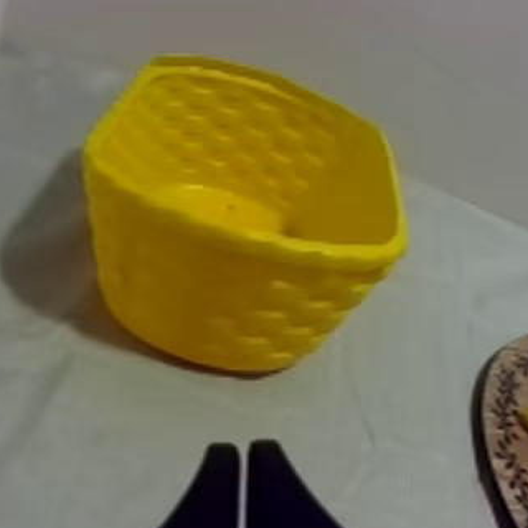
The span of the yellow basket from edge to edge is 0.17 m.
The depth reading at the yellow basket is 0.32 m.
